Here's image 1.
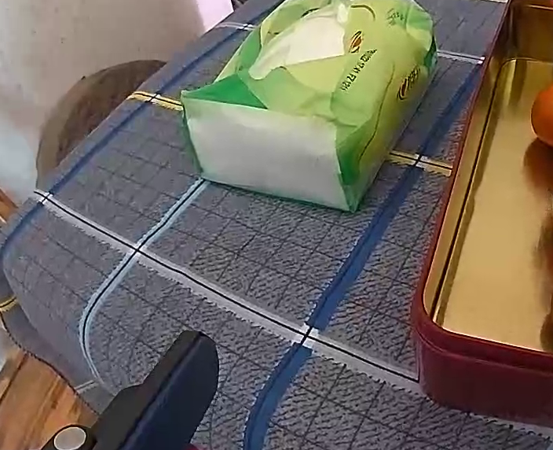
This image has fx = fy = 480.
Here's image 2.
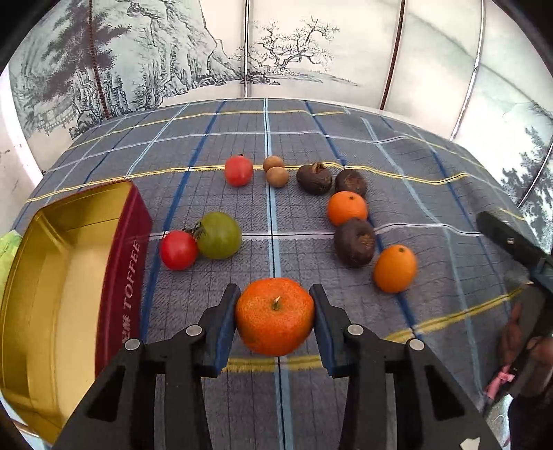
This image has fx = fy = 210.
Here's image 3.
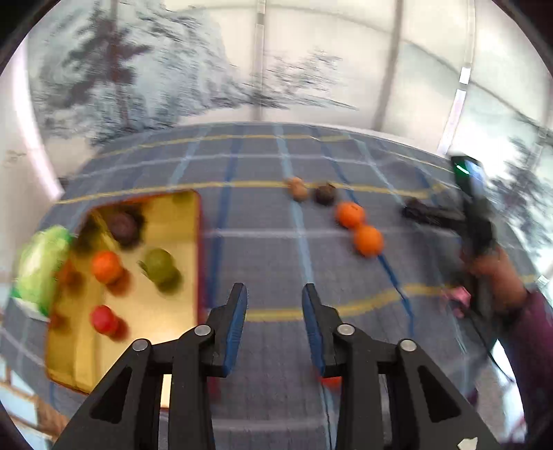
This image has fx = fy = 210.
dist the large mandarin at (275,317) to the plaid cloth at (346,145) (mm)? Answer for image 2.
309 mm.

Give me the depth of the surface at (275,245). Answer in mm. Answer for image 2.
182 mm.

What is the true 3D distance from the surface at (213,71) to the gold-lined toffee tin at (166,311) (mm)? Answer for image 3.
707 mm.

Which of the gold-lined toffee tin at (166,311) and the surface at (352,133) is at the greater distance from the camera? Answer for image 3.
The surface at (352,133).

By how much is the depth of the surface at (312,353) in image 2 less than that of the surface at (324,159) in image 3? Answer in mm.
296 mm.

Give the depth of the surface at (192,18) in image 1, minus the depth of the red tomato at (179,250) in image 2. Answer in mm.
895 mm.

